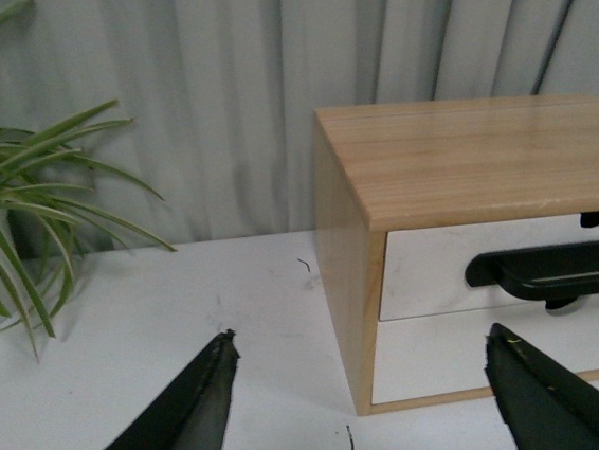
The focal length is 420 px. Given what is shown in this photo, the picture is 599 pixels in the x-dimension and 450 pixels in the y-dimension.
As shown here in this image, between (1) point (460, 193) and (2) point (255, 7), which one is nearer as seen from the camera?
(1) point (460, 193)

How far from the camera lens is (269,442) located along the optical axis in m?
0.348

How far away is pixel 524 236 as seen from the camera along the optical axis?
0.285m

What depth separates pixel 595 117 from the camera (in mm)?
440

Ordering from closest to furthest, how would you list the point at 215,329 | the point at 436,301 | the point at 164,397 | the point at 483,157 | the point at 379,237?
the point at 164,397, the point at 379,237, the point at 436,301, the point at 483,157, the point at 215,329

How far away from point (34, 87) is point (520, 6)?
1.837 feet

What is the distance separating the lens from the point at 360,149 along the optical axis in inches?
14.32

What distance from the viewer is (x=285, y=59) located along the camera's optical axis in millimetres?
487

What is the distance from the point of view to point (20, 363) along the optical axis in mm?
424

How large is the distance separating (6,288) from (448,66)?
53.7 centimetres

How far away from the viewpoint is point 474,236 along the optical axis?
27.8cm

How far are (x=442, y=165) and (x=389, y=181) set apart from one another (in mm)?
54

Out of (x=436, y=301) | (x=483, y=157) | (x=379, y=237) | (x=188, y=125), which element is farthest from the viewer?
(x=188, y=125)

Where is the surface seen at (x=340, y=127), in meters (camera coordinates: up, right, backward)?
(0.095, 0.040, -0.417)

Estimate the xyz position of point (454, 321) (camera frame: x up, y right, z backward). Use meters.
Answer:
(-0.074, 0.118, -0.317)

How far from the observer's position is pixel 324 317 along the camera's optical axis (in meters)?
0.478

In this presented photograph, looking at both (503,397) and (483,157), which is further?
(483,157)

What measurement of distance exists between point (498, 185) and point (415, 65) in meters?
0.273

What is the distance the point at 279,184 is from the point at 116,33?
257 mm

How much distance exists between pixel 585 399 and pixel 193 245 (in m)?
0.575

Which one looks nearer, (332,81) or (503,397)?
(503,397)

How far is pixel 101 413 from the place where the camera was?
0.375 metres

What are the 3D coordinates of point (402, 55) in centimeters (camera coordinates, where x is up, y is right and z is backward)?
(20.0, 12.2, -50.0)
